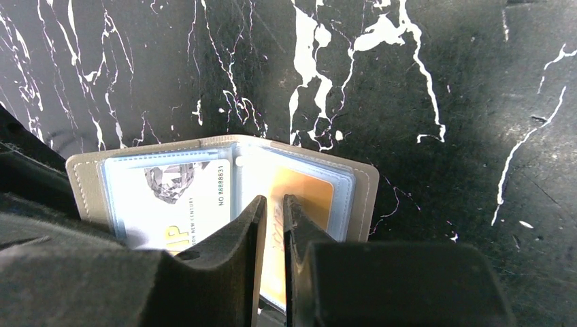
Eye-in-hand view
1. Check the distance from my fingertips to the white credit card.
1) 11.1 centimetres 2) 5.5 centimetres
2
